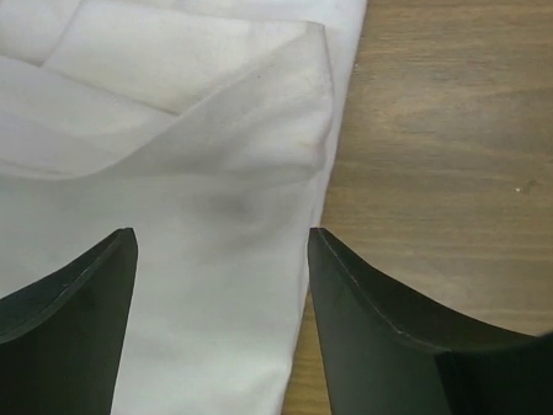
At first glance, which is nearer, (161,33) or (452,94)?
(161,33)

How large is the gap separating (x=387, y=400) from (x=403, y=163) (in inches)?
6.04

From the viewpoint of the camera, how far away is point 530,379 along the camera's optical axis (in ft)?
0.144

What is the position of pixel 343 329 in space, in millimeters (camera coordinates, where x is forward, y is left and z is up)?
(103, -14, -25)

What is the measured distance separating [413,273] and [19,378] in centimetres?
18.4

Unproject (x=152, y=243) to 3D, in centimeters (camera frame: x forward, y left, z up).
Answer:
(20.2, 5.2, -1.5)

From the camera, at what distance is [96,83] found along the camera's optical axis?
0.179 metres

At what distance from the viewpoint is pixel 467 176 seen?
0.216 meters

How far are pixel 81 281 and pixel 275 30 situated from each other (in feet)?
0.395

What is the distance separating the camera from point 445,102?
20.9cm

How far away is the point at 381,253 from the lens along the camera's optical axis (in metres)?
0.223

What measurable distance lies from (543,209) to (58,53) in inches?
8.36

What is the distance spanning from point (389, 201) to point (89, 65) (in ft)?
0.452

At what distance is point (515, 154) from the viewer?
21.3 centimetres

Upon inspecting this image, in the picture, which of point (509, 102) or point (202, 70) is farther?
point (509, 102)

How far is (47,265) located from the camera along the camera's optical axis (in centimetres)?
20.8

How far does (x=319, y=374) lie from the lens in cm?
23.6

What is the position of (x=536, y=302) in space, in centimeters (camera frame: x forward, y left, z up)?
(22.7, -11.6, -4.2)

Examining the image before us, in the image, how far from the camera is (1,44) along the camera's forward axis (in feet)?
0.656

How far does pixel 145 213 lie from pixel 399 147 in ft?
0.367

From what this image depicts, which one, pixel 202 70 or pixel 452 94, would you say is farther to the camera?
pixel 452 94
